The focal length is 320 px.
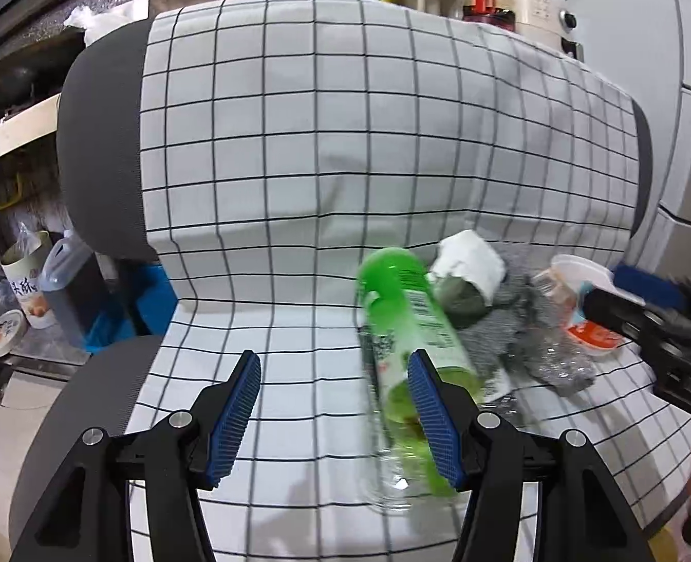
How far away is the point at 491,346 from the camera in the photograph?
21.0cm

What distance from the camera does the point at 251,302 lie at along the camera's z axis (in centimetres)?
35.6

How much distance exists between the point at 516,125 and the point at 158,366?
18.11 inches

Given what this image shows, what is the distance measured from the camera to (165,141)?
9.37 inches

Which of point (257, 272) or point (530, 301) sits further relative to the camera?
point (257, 272)

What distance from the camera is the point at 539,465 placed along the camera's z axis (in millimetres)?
61

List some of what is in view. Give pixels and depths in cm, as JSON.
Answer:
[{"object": "white checked cloth", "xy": [308, 174], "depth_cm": 27.2}, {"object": "grey crumpled wrapper", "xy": [529, 339], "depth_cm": 25.8}, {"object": "green plastic bottle", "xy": [401, 329], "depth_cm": 21.1}]

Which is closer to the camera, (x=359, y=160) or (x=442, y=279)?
(x=442, y=279)

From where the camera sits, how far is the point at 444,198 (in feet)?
1.022

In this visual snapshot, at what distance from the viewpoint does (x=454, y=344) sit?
0.197m

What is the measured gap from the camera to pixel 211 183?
0.856 feet

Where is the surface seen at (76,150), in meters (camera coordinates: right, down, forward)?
(-0.275, -0.135, 0.217)

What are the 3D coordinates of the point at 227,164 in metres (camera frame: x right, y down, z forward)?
(-0.106, -0.105, 0.258)

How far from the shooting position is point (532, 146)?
11.81 inches

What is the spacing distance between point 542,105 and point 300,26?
28.6 centimetres

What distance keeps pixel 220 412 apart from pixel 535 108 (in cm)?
40.8

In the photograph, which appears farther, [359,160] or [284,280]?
[284,280]

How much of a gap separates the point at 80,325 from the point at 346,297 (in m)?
0.752
